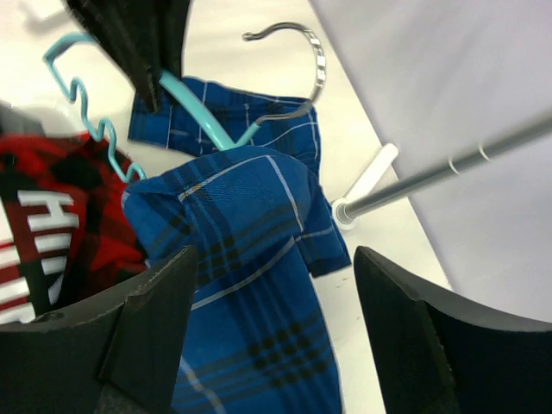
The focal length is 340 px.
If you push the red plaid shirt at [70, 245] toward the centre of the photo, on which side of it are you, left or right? Left.
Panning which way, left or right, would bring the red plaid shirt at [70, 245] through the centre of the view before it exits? Left.
